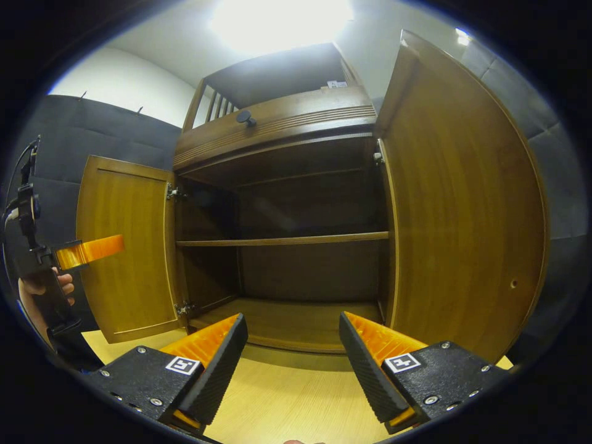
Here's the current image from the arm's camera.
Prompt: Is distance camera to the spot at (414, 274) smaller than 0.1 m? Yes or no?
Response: no

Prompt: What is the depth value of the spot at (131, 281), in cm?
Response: 31.8

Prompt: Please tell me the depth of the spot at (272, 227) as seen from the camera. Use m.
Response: 0.729

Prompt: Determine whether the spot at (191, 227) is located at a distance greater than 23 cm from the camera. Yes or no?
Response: yes

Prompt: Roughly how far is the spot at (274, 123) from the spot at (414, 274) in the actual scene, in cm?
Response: 41.3

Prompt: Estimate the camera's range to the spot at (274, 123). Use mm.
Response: 382

